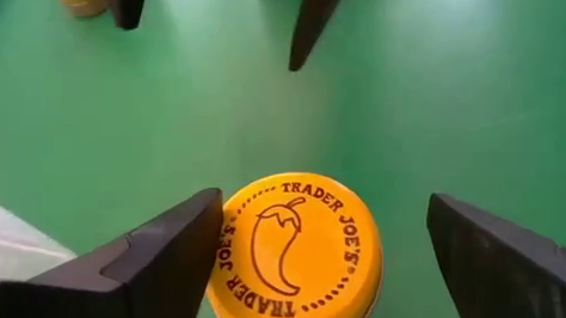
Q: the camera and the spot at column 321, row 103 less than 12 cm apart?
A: No
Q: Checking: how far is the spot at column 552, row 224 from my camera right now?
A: The spot at column 552, row 224 appears at a camera distance of 18.9 cm.
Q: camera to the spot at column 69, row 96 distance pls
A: The camera sees the spot at column 69, row 96 at a depth of 28.3 cm.
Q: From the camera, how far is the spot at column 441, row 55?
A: Relative to the camera, the spot at column 441, row 55 sits at a depth of 24.6 cm.
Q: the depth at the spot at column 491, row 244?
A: The spot at column 491, row 244 is at a depth of 7.6 cm.
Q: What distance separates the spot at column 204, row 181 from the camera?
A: The spot at column 204, row 181 appears at a camera distance of 23.3 cm.
